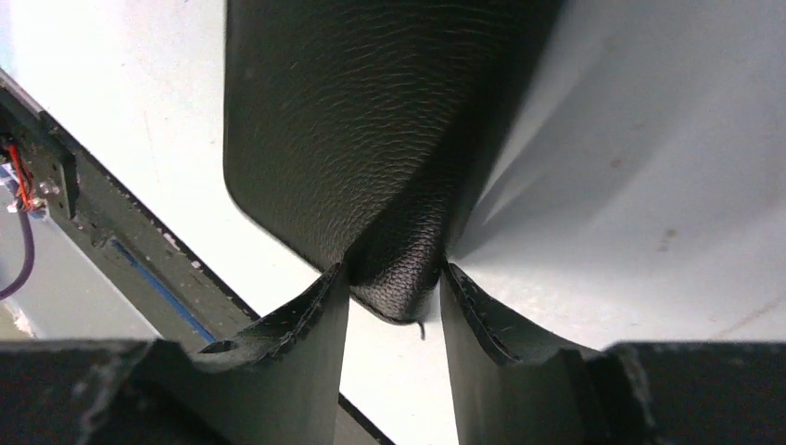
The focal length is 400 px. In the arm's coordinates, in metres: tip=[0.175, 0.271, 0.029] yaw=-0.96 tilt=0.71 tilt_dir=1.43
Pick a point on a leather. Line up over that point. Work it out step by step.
Leather: pixel (374, 87)
Spot straight below the gripper: (395, 269)
Offset right in the image ~ -0.010 m
Offset up in the image ~ 0.064 m
Image right, in the arm's axes = (cos(yaw), sin(yaw)) = (cos(-0.96), sin(-0.96)) = (0.574, -0.819)
Image up, in the arm's axes = (-sin(yaw), cos(yaw)) = (0.819, 0.574)
Move = offset right * image right + offset up * image up = -0.010 * (0.574, -0.819) + 0.064 * (0.819, 0.574) = (0.047, 0.045) m
New position = tip + move = (0.175, 0.271) + (0.047, 0.045) = (0.222, 0.316) m
Distance to move = sqrt(0.047**2 + 0.045**2) = 0.065 m
Lined up already (within 0.02 m)? 0.065 >= 0.02, so no
